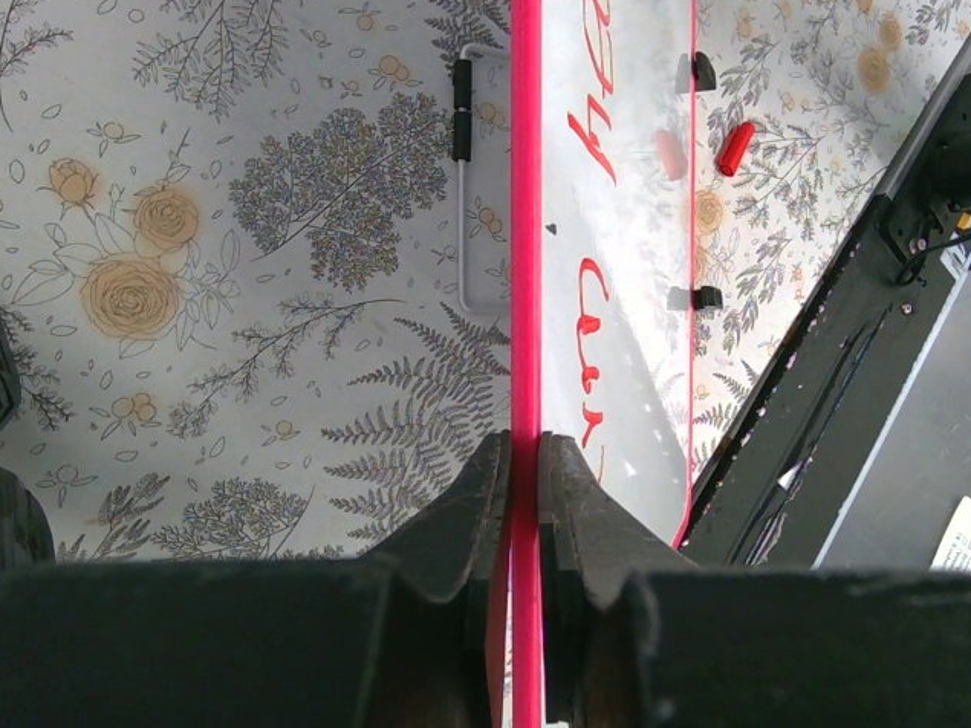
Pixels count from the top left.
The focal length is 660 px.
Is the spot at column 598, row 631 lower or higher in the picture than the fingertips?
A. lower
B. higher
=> A. lower
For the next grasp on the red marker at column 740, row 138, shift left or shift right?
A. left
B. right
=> B. right
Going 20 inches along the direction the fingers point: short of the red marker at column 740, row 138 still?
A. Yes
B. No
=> B. No
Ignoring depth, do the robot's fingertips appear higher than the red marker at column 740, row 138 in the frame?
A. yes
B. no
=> B. no
